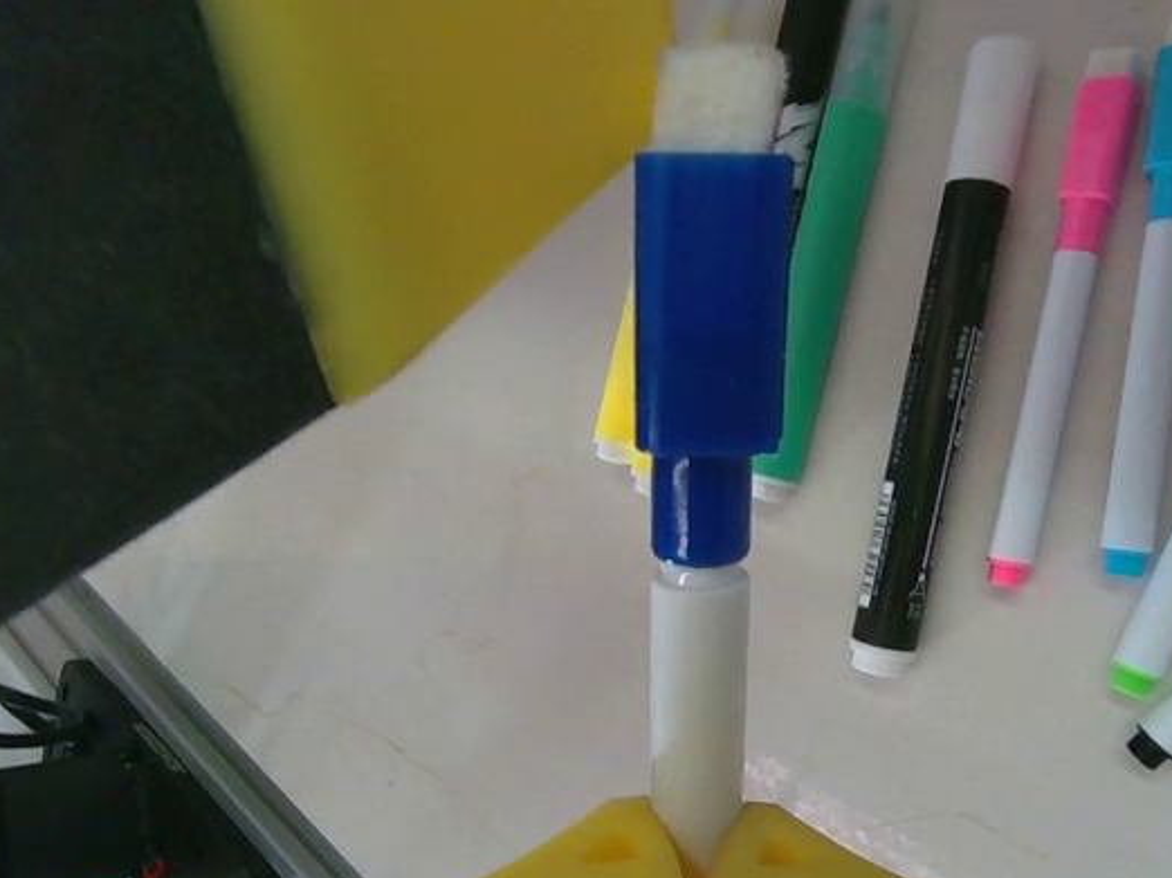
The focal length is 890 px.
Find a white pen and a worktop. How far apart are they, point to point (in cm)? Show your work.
White pen: pixel (699, 719), depth ≈ 8.2 cm
Worktop: pixel (425, 607), depth ≈ 31.1 cm
Offset in the image plane ≈ 9.4 cm
Depth offset = 31.1 − 8.2 = 22.9 cm
Total distance = √(offset in the image plane² + depth offset²) = √(9.4² + 22.9²) = 24.8 cm
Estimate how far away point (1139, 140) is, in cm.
18.4
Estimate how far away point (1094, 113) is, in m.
0.180
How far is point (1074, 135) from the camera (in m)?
0.183
